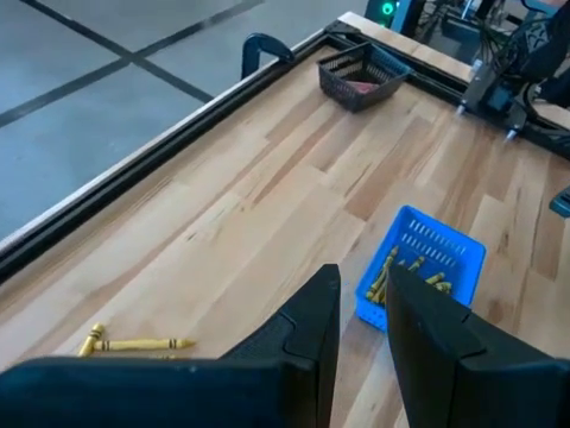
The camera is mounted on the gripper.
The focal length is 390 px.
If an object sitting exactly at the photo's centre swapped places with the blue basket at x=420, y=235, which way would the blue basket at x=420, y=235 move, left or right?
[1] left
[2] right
[1] left
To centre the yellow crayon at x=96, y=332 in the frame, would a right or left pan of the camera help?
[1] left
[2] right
[1] left
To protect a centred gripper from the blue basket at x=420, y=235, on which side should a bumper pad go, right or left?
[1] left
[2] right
[2] right
